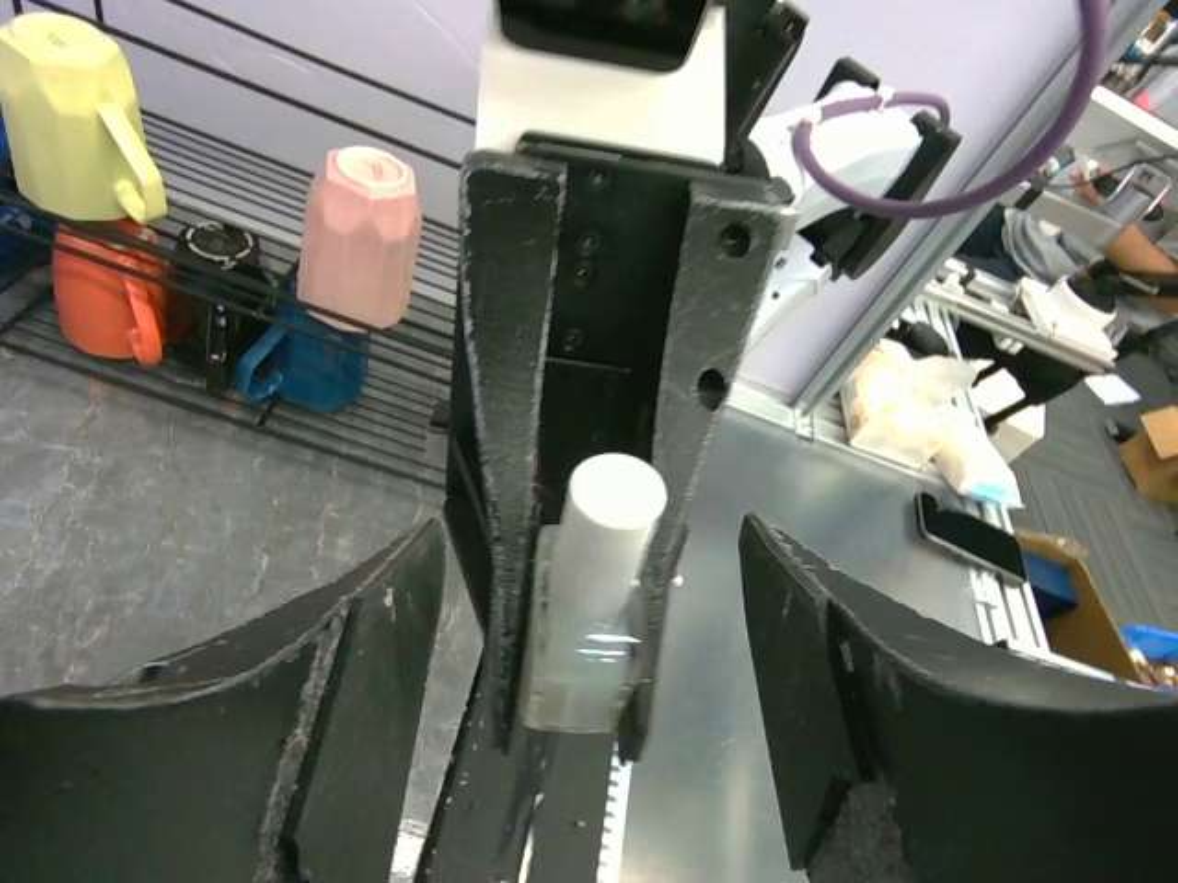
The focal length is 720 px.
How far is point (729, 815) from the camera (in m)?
0.548
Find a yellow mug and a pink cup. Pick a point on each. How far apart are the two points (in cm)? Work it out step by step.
Yellow mug: pixel (83, 166), depth ≈ 48.2 cm
Pink cup: pixel (361, 229), depth ≈ 47.7 cm
Difference in the image plane ≈ 19.6 cm
Depth difference = 48.2 − 47.7 = 0.5 cm
Distance = √(difference in the image plane² + depth difference²) = √(19.6² + 0.5²) = 19.6 cm
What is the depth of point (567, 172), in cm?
15.8
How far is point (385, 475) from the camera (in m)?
0.632
